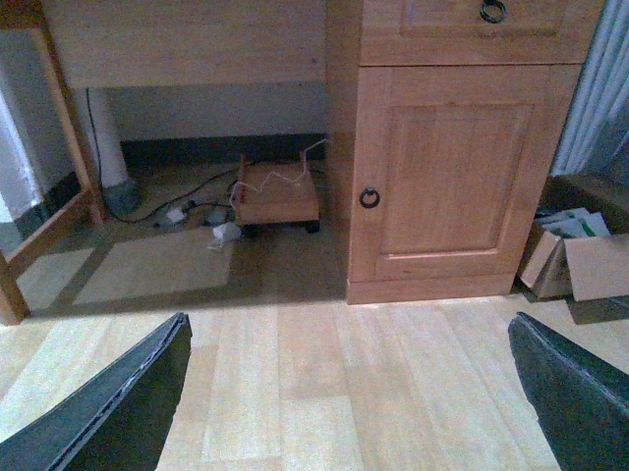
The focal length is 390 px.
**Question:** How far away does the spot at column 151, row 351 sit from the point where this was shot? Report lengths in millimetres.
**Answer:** 82 millimetres

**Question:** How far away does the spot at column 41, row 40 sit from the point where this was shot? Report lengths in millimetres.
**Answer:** 1090 millimetres

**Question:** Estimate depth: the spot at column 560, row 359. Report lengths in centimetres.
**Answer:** 8.1 centimetres

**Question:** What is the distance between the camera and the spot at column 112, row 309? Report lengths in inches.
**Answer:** 36.8 inches

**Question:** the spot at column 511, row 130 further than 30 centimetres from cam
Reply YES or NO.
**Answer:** YES

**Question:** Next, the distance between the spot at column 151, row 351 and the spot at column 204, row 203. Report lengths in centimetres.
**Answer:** 140.8 centimetres

